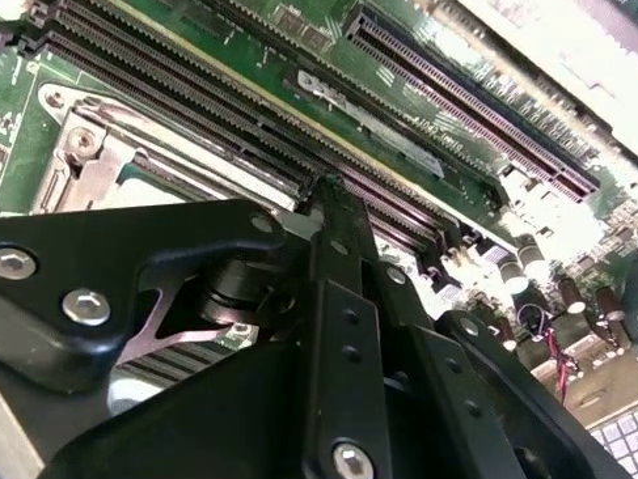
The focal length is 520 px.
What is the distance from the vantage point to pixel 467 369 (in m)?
0.095

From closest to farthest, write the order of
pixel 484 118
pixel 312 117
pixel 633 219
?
pixel 312 117 → pixel 484 118 → pixel 633 219

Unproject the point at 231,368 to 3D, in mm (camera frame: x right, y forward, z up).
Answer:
(-14, 80, -20)

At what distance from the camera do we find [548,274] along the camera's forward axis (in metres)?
0.194

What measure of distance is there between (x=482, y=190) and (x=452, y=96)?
0.035 m

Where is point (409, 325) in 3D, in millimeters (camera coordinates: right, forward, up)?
(19, 108, -18)

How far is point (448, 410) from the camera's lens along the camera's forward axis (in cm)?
8.2

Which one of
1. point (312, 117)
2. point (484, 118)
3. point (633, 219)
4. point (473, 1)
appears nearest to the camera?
point (473, 1)

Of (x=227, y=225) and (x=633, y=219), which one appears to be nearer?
(x=227, y=225)

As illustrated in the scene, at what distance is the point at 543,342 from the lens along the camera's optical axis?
20.8 centimetres

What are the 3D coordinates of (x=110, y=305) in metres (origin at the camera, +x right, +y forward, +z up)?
(-0.031, 0.075, -0.010)

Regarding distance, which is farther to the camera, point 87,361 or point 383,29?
point 383,29

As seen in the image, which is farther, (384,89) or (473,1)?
(384,89)

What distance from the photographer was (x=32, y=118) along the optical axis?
0.154 meters

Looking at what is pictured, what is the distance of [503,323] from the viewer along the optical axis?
20.4 cm

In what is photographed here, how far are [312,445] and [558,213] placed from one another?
14.2 centimetres

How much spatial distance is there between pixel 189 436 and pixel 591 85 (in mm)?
73

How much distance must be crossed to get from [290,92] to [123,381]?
174mm

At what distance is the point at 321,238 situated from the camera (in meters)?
0.120

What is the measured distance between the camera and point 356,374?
0.264 feet

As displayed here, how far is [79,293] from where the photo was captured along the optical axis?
2.90 inches

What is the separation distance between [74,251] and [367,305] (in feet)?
0.175

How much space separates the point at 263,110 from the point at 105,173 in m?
0.054
